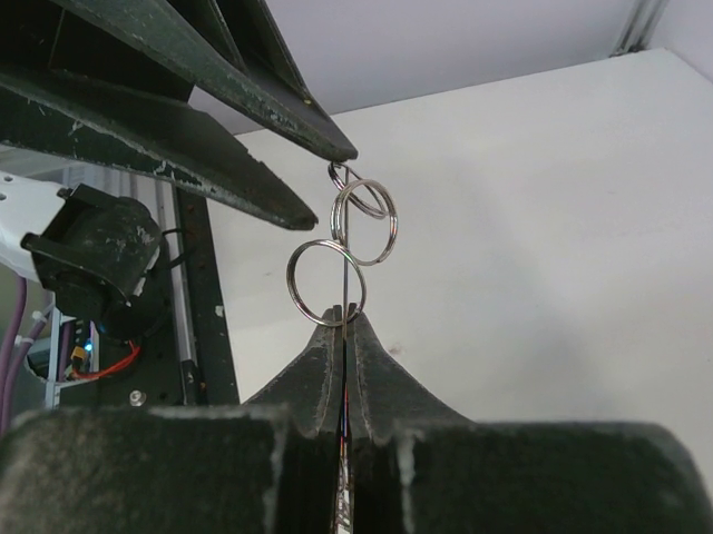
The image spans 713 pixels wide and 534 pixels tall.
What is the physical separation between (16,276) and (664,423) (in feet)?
2.063

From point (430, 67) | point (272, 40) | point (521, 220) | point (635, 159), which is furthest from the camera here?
point (430, 67)

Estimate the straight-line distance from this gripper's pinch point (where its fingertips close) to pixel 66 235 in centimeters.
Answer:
28.5

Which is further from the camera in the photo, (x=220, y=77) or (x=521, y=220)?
(x=521, y=220)

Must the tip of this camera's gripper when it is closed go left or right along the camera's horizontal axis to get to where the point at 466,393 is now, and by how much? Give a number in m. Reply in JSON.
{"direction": "right", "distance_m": 0.099}

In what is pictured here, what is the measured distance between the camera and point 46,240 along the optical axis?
1.079 feet

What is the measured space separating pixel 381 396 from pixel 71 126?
0.364 feet

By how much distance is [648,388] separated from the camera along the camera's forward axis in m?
0.417

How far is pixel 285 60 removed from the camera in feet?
0.486

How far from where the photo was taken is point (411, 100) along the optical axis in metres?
0.660

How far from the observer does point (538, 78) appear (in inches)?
26.86

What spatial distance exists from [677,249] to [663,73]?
12.83 inches

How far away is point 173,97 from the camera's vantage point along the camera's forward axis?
0.545ft

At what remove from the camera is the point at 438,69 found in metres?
0.708

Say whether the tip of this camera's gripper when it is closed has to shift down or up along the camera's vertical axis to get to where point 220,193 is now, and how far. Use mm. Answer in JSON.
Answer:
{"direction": "up", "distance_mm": 38}

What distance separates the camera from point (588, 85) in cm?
67.2

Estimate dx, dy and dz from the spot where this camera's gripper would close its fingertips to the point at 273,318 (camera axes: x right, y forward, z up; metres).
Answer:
(-0.076, 0.315, -0.033)

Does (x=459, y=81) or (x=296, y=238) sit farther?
(x=459, y=81)

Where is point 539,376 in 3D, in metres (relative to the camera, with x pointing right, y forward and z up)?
(0.162, 0.425, -0.097)

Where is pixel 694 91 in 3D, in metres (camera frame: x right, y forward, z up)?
(0.462, 0.656, 0.240)

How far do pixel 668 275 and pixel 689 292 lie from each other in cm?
2.4

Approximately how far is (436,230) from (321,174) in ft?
0.517

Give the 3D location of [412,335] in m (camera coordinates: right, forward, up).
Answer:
(0.053, 0.452, -0.064)

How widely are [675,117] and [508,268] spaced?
1.156 ft

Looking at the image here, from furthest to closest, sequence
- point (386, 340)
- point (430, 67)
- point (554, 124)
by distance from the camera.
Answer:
1. point (430, 67)
2. point (554, 124)
3. point (386, 340)

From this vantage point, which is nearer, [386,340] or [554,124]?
[386,340]

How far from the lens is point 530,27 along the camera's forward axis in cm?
69.6
